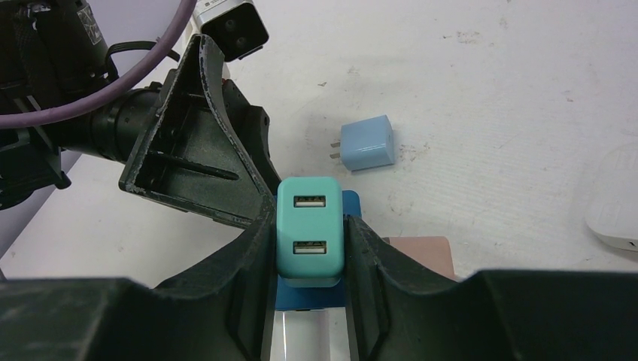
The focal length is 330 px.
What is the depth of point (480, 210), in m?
0.239
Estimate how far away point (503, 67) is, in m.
0.289
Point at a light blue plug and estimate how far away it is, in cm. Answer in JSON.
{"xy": [366, 152], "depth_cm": 27.9}
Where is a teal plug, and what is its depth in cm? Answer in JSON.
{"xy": [311, 259], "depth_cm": 11.9}
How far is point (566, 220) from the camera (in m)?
0.211
